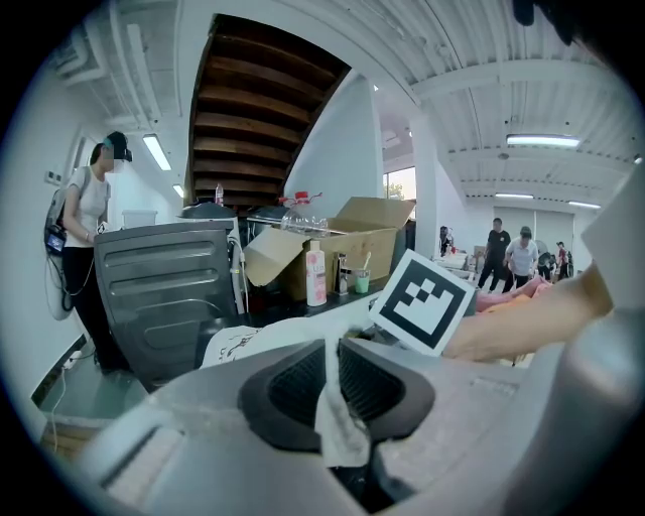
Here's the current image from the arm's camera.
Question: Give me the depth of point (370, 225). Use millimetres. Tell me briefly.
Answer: 936 millimetres.

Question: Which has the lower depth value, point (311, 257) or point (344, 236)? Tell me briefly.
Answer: Point (311, 257), it seems.

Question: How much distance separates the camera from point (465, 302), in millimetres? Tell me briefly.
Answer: Roughly 87 millimetres.

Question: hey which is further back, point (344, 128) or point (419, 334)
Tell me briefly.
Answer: Probably point (344, 128).

